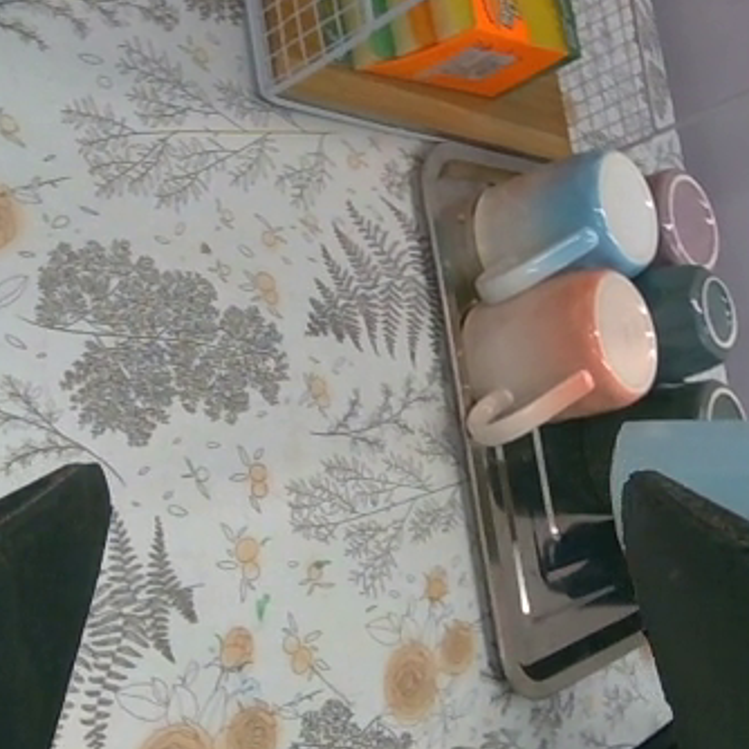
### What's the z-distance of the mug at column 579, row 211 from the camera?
52.1 cm

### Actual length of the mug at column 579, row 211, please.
11.5 cm

